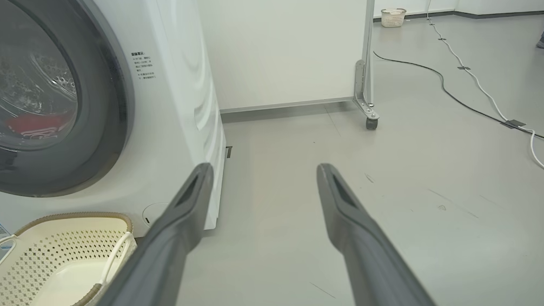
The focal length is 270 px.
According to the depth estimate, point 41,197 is 0.522 metres from the camera.
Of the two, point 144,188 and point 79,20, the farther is point 144,188.
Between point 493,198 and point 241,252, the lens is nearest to point 241,252.
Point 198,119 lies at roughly 0.613 metres from the camera.
